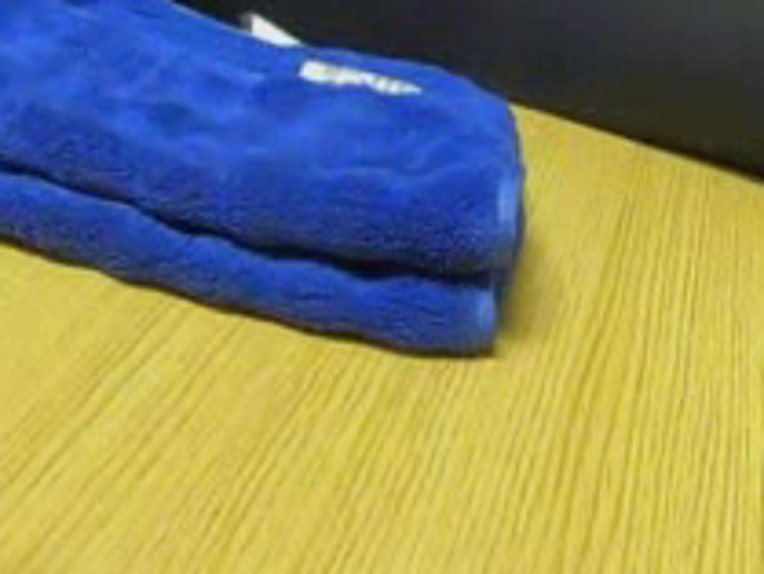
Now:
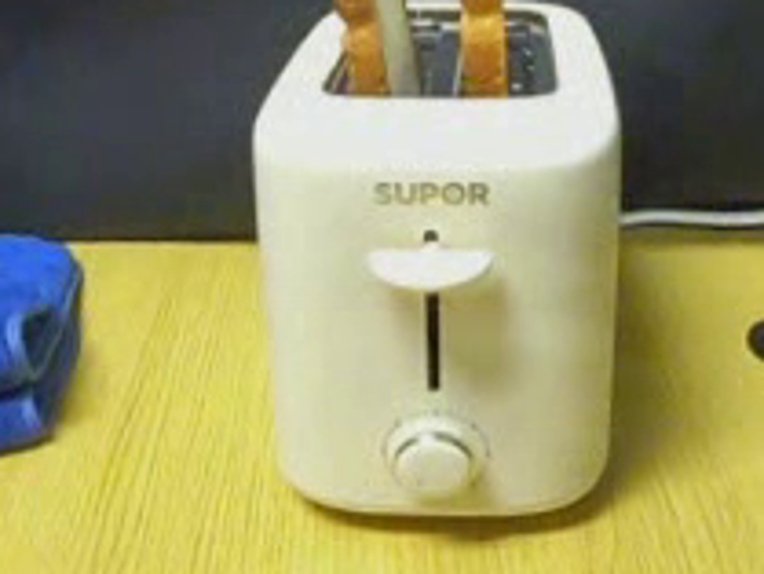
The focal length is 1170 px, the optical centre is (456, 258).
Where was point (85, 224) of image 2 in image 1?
[524, 84]
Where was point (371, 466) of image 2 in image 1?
out of view
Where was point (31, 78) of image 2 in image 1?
out of view
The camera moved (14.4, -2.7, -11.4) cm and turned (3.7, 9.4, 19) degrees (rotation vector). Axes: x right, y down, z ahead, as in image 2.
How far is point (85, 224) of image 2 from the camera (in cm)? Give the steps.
Match in image 1: (524, 84)
Lens distortion: too large to triangulate
Depth by eye ≈ 68.1 cm
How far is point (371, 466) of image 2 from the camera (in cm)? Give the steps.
Match in image 1: out of view, so can't triangulate
Depth by eye ≈ 41.7 cm
